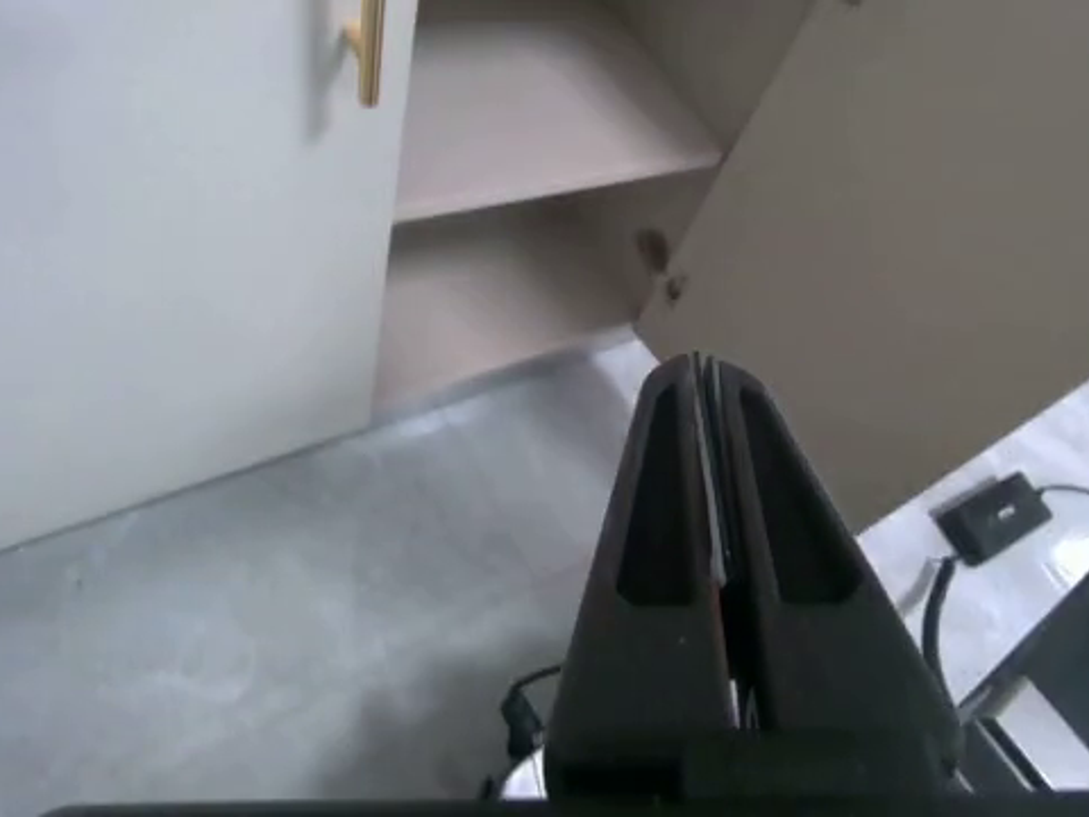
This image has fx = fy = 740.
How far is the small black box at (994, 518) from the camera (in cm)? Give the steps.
Physical size ≈ 10.5 cm
Edge pixels: (978, 488), (1009, 546)
Apparent size = √((1009 - 978)² + (546 - 488)²) = 66 px
Depth = focal length × physical size / apparent size = 740 × 10.5 / 66 = 117.7 cm
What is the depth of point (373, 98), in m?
0.424
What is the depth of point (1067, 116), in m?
0.539
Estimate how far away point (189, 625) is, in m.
0.725
